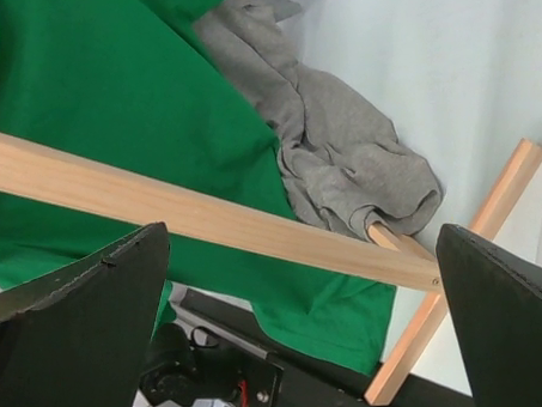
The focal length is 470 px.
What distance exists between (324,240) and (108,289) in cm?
21.7

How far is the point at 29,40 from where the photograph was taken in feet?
1.47

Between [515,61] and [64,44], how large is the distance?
43.5cm

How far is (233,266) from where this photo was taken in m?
0.47

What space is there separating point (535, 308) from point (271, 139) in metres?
0.53

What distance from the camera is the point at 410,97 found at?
0.51m

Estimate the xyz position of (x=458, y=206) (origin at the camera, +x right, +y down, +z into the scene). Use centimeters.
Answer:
(17.5, 0.3, 42.3)

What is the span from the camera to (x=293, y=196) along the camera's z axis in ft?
1.84

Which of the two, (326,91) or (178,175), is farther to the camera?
(326,91)

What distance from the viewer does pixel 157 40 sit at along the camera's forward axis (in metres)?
0.55

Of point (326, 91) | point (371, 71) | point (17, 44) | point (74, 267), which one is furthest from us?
point (326, 91)

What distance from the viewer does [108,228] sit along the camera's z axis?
42.4cm

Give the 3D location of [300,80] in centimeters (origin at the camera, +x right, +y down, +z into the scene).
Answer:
(4.6, -18.8, 70.8)

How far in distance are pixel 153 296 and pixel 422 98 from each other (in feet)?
1.41

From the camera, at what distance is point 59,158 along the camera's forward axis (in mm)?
231

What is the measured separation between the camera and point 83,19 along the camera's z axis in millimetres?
493

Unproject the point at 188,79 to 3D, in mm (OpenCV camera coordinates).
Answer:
(-98, -148, 560)

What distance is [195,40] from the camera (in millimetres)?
613

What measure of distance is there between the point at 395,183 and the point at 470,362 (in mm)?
377

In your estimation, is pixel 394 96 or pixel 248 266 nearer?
pixel 248 266

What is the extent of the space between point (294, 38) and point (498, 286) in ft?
2.40

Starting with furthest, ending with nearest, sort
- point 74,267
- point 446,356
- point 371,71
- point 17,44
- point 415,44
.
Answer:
point 371,71, point 415,44, point 17,44, point 446,356, point 74,267

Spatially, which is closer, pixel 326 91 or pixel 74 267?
pixel 74 267
